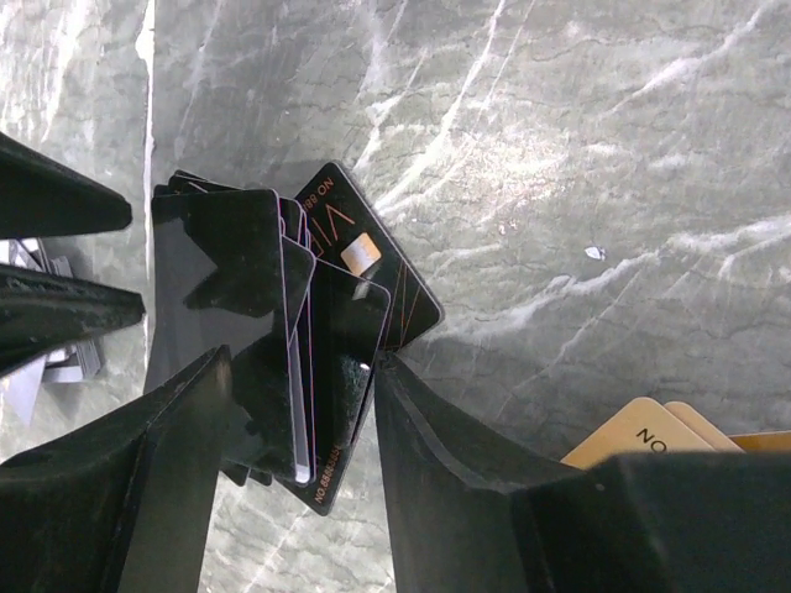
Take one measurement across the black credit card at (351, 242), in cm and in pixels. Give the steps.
Actual span ≈ 5.3 cm
Edges: (310, 183), (418, 337)
Span in the image = √((418 - 310)² + (337 - 183)²) = 188 px
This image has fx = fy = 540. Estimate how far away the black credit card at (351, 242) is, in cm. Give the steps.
Distance = focal length · actual span / span in the image = 540 · 5.3 / 188 = 15.2 cm
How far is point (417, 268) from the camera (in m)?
0.142
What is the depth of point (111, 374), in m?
0.238
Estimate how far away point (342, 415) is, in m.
0.160
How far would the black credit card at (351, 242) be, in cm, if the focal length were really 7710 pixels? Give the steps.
Distance = focal length · actual span / span in the image = 7710 · 5.3 / 188 = 217.4 cm
